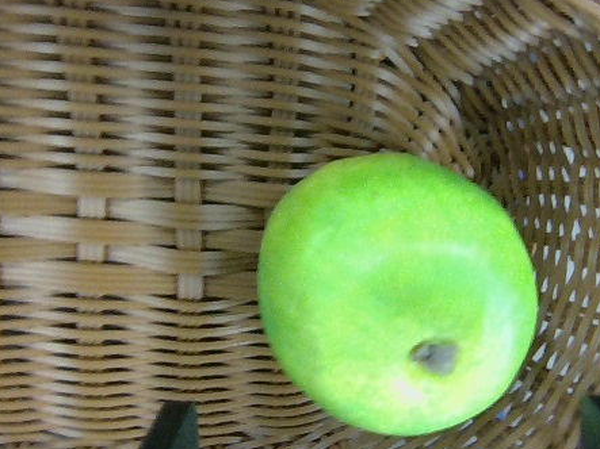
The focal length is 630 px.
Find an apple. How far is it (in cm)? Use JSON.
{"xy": [397, 291], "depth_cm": 16.4}
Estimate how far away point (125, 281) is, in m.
0.219
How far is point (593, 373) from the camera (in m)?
0.207
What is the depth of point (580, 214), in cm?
21.5
